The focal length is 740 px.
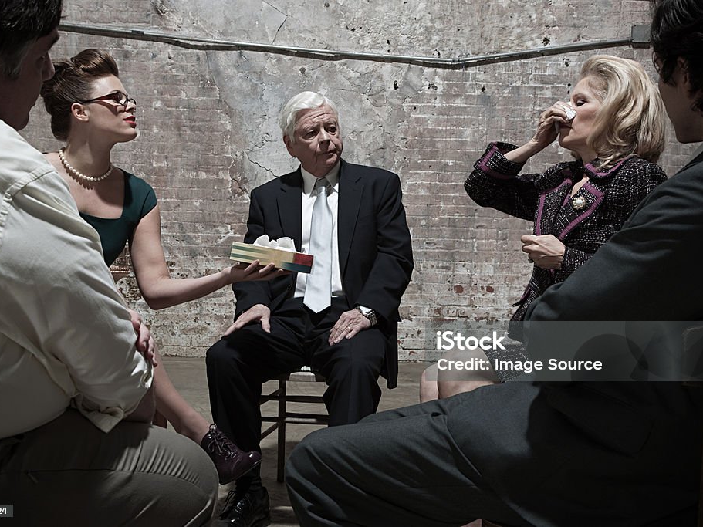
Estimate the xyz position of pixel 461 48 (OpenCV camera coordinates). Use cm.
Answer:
(87, -170, 587)

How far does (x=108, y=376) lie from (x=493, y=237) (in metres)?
4.82

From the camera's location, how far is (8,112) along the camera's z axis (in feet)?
4.69

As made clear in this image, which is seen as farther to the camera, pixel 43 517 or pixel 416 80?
pixel 416 80

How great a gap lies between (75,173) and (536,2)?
14.1 ft

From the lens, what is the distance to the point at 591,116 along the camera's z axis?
288cm

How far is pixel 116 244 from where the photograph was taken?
9.32 ft

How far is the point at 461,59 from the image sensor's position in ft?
19.2

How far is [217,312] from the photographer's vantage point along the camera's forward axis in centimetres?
603

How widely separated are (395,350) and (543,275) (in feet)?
2.39

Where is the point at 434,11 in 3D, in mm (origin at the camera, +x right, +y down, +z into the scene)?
(655, -2003, 5874)

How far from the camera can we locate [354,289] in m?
3.22

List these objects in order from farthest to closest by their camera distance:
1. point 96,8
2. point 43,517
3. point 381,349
point 96,8 > point 381,349 > point 43,517

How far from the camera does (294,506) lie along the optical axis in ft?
5.74

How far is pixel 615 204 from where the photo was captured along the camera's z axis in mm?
2647

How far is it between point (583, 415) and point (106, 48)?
5.28m

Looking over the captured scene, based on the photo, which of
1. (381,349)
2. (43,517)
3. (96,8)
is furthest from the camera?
(96,8)

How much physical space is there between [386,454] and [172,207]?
463 cm

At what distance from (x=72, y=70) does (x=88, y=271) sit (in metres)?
1.84

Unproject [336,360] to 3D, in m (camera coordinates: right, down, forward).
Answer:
(-0.06, 0.38, 2.89)

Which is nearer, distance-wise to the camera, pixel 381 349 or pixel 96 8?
pixel 381 349

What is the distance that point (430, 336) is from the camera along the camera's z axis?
605cm

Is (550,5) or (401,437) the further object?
(550,5)
